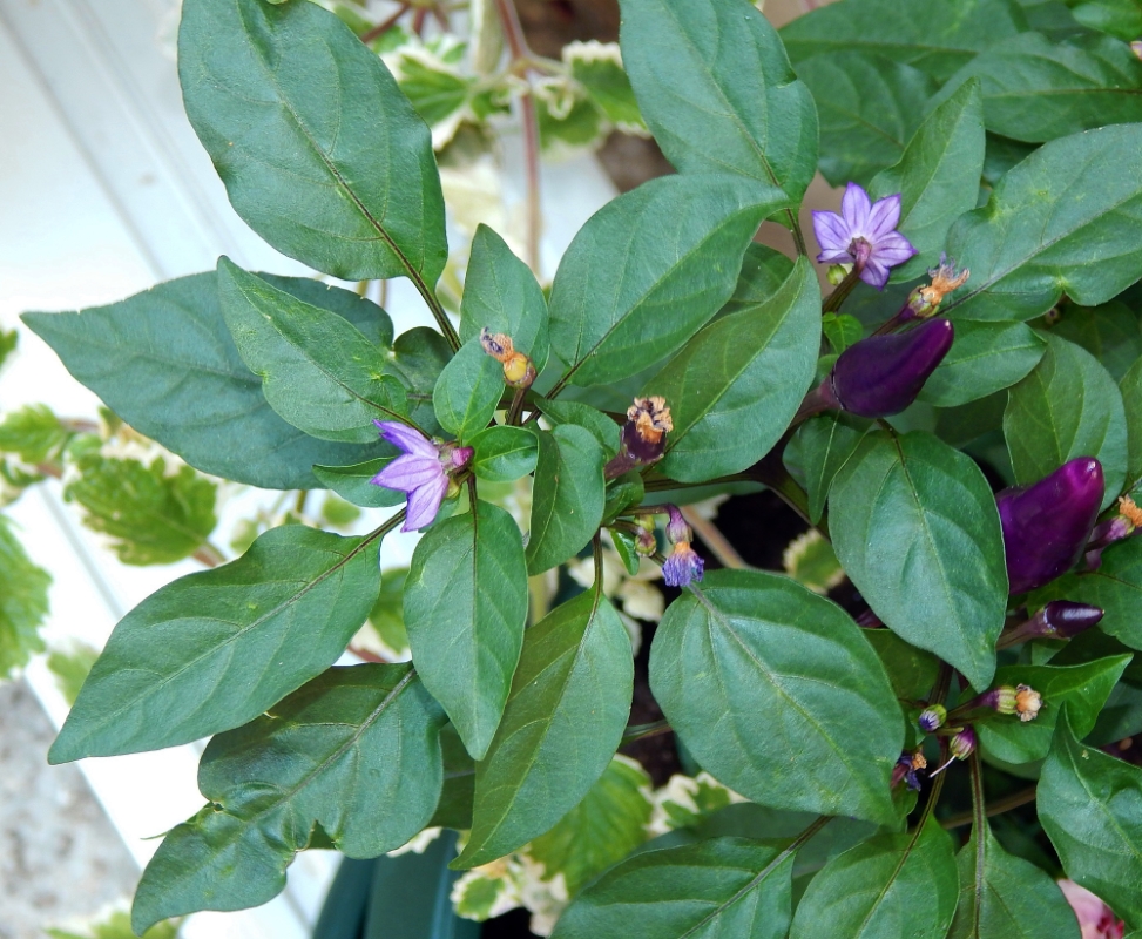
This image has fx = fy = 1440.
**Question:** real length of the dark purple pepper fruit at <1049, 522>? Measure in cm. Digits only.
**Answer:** 2.7

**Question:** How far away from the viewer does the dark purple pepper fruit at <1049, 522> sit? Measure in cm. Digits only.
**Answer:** 24.7

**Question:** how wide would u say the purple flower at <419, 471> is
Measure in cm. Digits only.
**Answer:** 1.7

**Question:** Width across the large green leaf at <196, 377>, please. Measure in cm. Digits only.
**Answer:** 3.7

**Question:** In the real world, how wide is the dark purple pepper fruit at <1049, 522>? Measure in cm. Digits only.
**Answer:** 1.7

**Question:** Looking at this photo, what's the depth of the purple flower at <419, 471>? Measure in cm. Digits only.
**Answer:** 23.9

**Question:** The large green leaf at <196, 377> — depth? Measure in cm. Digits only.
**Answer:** 27.3

